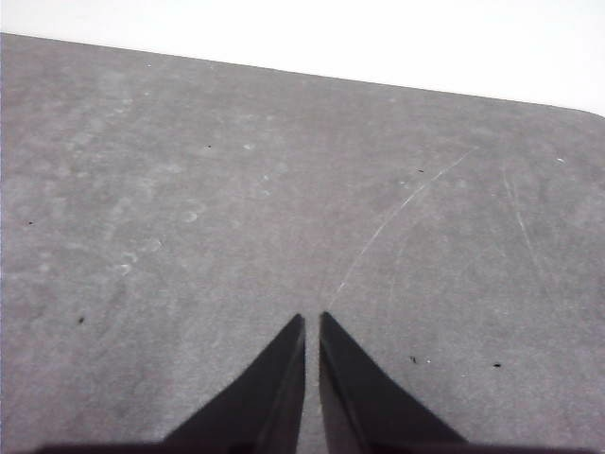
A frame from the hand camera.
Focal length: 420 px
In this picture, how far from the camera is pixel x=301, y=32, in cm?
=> 62.9 cm.
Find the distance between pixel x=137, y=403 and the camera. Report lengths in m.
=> 0.212 m.
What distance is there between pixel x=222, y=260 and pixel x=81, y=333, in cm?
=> 9.8 cm.
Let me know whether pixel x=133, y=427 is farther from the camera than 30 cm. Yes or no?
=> No.
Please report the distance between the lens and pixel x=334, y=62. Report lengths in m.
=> 0.653 m.
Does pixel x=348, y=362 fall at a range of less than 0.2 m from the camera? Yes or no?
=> Yes.
